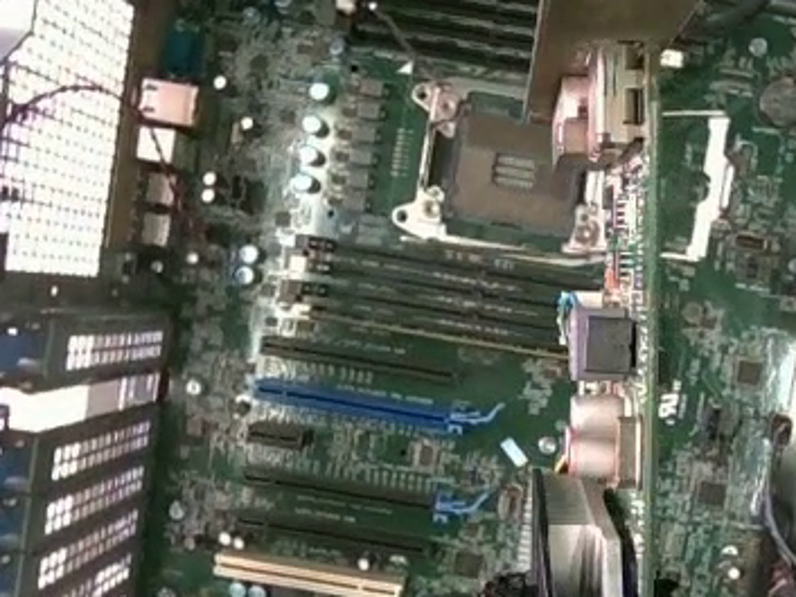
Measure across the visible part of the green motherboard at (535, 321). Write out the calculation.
Physical size ≈ 29.0 cm
Edge pixels: (168, 265), (794, 361)
Apparent size = sqrt((794 - 168)^2 + (361 - 265)^2) = 633 px
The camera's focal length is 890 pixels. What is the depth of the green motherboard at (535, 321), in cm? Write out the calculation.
Depth = focal length * physical size / apparent size = 890 * 29.0 / 633 = 40.8 cm
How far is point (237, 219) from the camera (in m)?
0.40
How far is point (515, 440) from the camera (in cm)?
41.0
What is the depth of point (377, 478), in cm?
41.1
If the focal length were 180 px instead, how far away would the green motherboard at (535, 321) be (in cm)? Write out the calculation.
Depth = focal length * physical size / apparent size = 180 * 29.0 / 633 = 8.2 cm
